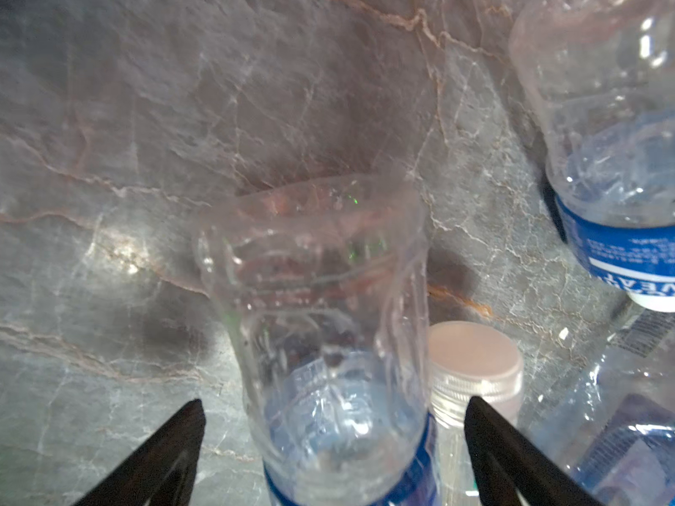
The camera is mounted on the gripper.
With respect to the fingers, the Pocari Sweat bottle near (643, 146) is located on the right.
The up/down offset of the Pocari Sweat bottle near (643, 146) from the tool axis, in the tool frame, is 7.6 centimetres up.
The along-axis distance from the fingertips to the Pocari Sweat bottle near (643, 146) works out to 2.6 centimetres.
